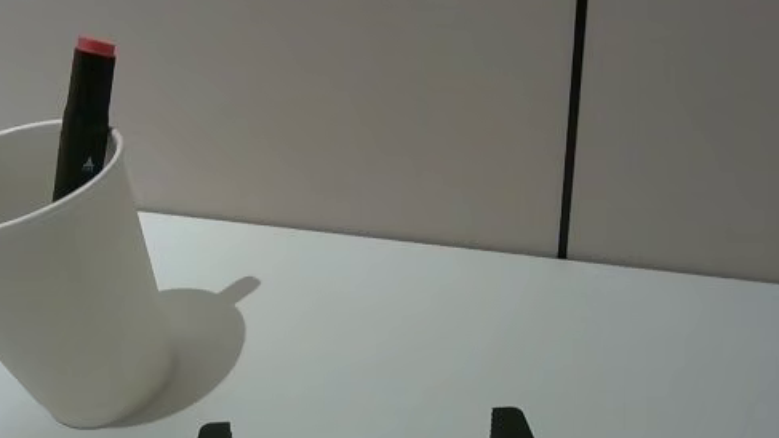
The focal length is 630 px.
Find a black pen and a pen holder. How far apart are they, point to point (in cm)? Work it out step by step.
Black pen: at (85, 115), depth ~ 24.5 cm
Pen holder: at (50, 282), depth ~ 22.9 cm
Difference across the image ~ 6.5 cm
Depth difference = 24.5 - 22.9 = 1.6 cm
Total distance = sqrt(difference across the image**2 + depth difference**2) = sqrt(6.5**2 + 1.6**2) = 6.7 cm
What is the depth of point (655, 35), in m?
0.26
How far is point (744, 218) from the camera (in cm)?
29.3
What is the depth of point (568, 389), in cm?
27.6
